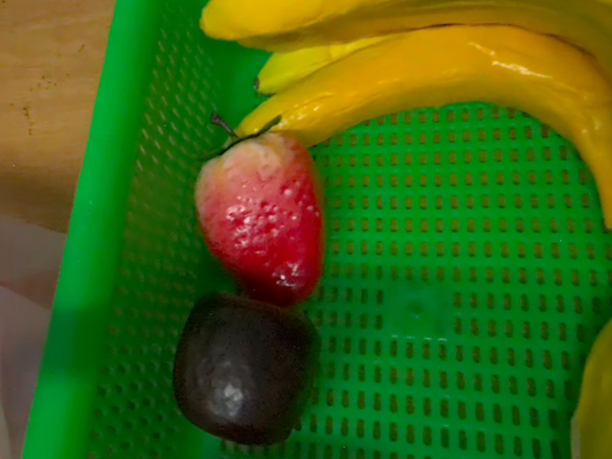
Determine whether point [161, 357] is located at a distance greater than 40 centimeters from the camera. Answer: no
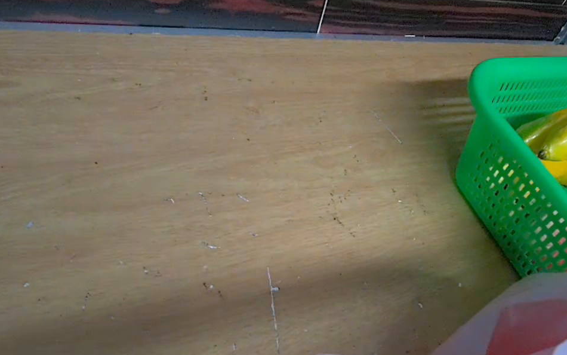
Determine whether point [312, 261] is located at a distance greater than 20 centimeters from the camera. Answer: yes
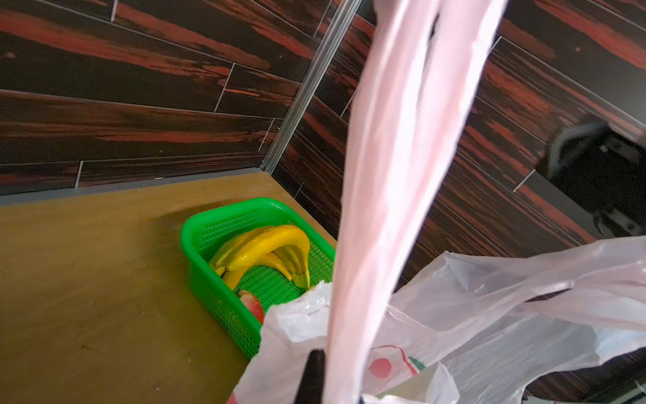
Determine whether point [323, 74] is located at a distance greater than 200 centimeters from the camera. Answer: no
